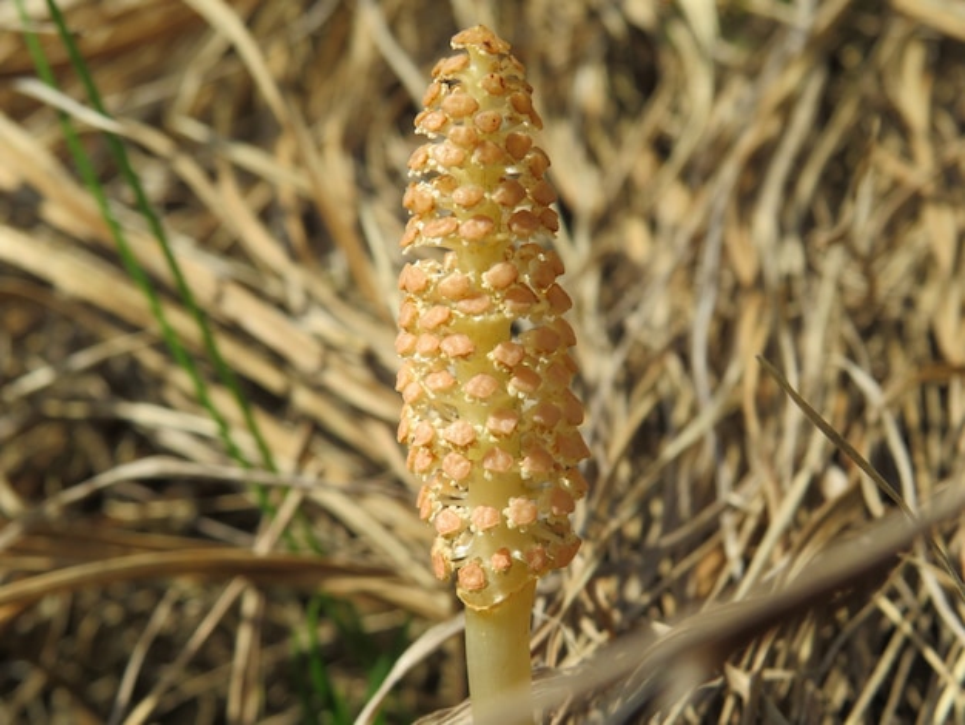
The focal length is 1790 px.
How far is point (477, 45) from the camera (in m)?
0.097
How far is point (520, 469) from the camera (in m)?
0.097
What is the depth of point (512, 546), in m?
0.099
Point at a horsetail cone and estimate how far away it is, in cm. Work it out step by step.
Pixel: (489, 332)
Edge pixels: (470, 31), (498, 600)
Span in pixels = √((498 − 470)² + (600 − 31)²) = 570 px
Physical span ≈ 3.1 cm
Distance = focal length × physical span / span in pixels = 1790 × 3.1 / 570 = 9.7 cm
